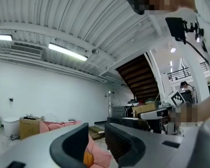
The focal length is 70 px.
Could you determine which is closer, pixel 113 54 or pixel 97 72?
pixel 113 54

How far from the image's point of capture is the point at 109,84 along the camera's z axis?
14.102ft

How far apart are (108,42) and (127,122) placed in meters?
2.135

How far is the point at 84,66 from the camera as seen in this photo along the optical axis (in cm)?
285.3

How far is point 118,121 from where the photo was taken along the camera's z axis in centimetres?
132.1

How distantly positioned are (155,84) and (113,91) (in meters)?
2.427

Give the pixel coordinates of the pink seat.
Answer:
[101,162]

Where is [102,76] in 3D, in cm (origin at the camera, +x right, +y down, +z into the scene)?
(-11.4, -38.6, 322.1)

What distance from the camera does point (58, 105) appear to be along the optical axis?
6.902 feet

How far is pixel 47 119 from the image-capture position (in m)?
1.524

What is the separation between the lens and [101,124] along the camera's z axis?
110.52 inches

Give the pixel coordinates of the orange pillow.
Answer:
(87,158)

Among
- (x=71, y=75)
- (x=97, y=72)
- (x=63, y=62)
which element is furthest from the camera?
(x=97, y=72)

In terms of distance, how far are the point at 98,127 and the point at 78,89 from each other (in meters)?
1.953

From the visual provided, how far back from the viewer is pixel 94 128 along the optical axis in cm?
244.7

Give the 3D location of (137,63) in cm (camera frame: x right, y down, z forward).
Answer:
(127.5, -79.3, 247.5)

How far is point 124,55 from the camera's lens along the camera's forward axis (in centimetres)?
223.9

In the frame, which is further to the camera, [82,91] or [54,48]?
[82,91]

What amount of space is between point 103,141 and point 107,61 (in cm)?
291.1
